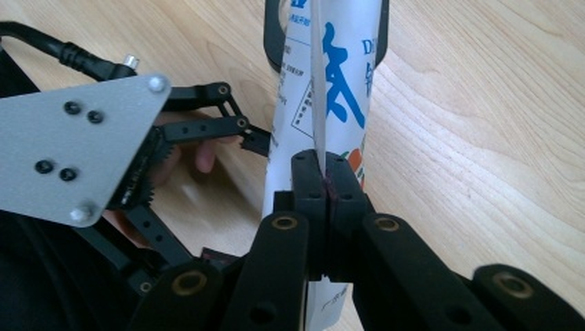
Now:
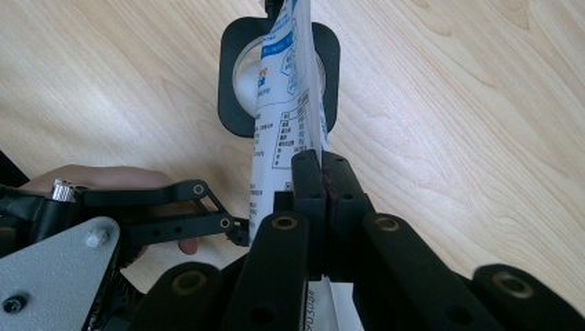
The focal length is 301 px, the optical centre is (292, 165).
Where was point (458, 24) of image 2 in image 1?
out of view
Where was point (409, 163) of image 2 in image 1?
[463, 121]
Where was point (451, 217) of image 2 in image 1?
[514, 180]
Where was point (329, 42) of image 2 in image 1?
out of view
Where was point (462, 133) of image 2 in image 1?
[524, 87]
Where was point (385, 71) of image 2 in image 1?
[434, 24]
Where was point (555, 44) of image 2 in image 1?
out of view
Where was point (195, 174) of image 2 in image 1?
hidden
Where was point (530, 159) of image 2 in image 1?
out of view
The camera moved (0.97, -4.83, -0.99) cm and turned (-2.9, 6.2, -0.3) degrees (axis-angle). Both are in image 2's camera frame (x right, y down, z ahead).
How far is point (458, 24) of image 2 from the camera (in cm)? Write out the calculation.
In image 1: out of view, so can't triangulate
Estimated depth ≈ 27.7 cm
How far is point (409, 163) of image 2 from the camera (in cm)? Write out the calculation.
In image 1: (463, 121)
Lens distortion: small
Corrected for the turn = (463, 121) rotated by (2.9, -6.2, 0.3) degrees = (424, 109)
Shift in y = 109 - 163 = -54 px
Pixels from centre = 109 - 165 = -56 px
Depth = (focal length * move down - pixels from centre * move ahead) / shift = (301 * (-4.83) - (-56) * (-0.99)) / (-54) = (-1453.83 - 55.44) / (-54) = -1509.27 / (-54) = 27.9 cm
